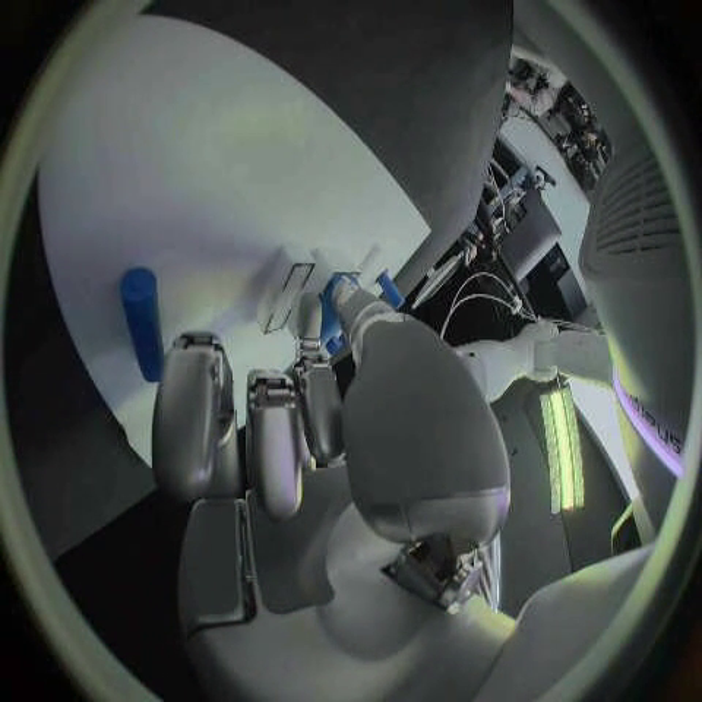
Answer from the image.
Has pixel (326, 246) got more than 6 centimetres of space between it and the camera?
=> yes
Has pixel (522, 344) got more than 59 centimetres of space between it and the camera?
=> no
Has pixel (357, 135) got more than 20 centimetres of space between it and the camera?
=> no
Has pixel (375, 146) got more than 4.5 centimetres of space between it and the camera?
=> yes
Has pixel (514, 354) got more than 16 centimetres of space between it and the camera?
=> yes
Has pixel (242, 247) got more than 4 centimetres of space between it and the camera?
=> yes
What's the depth of pixel (462, 223) in this frame (centimetres)? Just the number.
=> 45.1
